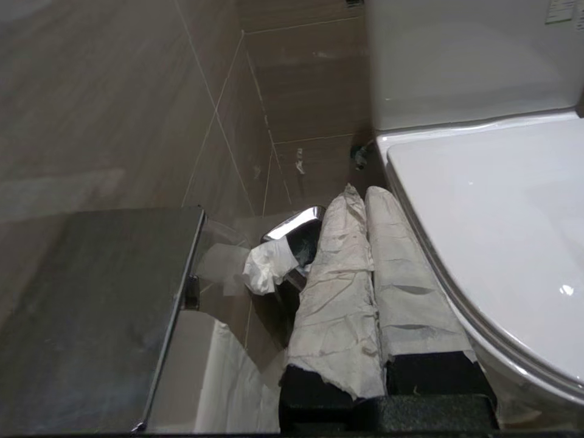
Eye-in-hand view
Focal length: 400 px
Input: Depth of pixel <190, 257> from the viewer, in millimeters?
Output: 260
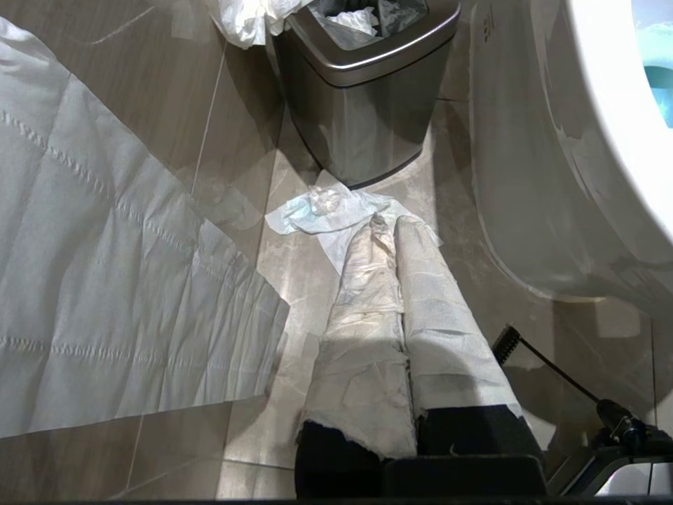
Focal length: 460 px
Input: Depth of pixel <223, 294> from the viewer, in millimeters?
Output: 285
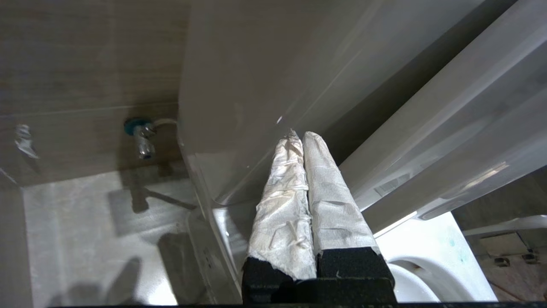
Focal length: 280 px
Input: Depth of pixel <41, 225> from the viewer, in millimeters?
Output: 590
